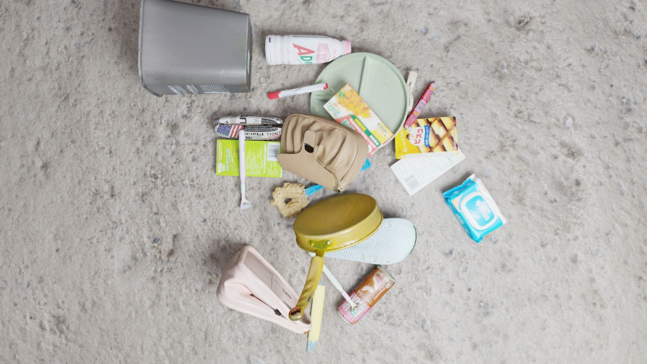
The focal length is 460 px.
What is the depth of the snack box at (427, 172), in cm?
108.8
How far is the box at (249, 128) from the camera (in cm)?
107.9
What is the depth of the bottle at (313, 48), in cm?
107.7
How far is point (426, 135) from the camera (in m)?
1.04
